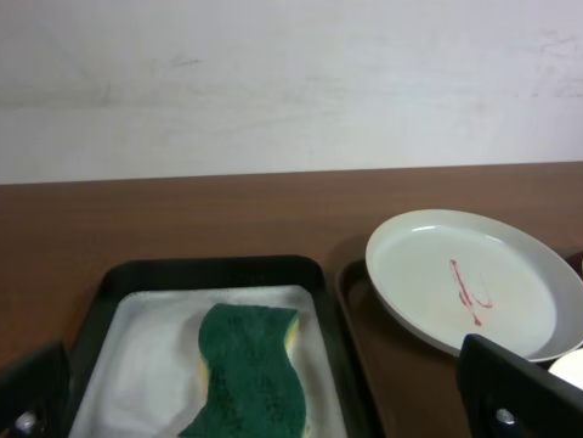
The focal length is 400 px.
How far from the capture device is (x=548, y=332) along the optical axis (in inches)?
13.38

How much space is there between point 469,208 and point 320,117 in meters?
0.251

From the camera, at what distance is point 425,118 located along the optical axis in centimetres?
64.1

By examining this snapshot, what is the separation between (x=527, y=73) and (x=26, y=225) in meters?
0.754

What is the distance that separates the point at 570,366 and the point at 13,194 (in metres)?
0.668

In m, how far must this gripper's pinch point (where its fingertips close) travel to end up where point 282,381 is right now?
0.175

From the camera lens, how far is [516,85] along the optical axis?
63.9 cm

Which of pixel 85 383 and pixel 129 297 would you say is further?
pixel 129 297

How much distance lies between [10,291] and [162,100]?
1.059 feet

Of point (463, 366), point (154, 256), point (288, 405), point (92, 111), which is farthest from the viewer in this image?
point (92, 111)

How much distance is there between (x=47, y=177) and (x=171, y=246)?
0.294m

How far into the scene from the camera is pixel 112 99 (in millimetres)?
547

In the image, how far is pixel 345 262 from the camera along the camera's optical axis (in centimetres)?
43.0

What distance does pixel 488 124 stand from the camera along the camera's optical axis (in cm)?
66.6

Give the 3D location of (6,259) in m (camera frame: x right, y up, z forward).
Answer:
(-0.312, -0.045, 0.408)

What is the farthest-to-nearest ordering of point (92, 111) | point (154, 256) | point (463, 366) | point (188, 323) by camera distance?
point (92, 111), point (154, 256), point (188, 323), point (463, 366)

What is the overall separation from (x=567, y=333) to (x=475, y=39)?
0.445 meters

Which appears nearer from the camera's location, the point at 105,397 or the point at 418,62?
the point at 105,397

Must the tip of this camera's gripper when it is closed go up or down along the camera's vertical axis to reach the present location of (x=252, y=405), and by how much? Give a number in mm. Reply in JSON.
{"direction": "down", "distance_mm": 80}

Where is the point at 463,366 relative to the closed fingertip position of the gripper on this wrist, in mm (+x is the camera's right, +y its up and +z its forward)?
(48, -2, 2)

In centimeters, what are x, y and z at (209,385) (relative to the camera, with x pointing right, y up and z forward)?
(-5.4, -10.8, 25.3)

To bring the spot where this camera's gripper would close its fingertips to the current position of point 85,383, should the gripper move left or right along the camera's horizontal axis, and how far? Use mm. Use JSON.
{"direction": "left", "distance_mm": 139}

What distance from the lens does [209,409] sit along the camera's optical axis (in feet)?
0.777

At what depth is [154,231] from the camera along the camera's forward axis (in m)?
0.470

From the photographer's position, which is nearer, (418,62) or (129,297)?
(129,297)

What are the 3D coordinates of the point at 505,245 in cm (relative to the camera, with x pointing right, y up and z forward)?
(22.2, -2.7, 42.2)

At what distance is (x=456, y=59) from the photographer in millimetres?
603
